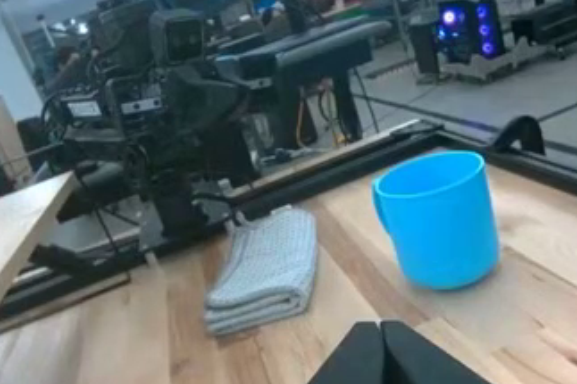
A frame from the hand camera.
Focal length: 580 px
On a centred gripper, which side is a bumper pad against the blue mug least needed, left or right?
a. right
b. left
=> b
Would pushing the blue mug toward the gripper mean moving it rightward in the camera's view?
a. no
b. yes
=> a
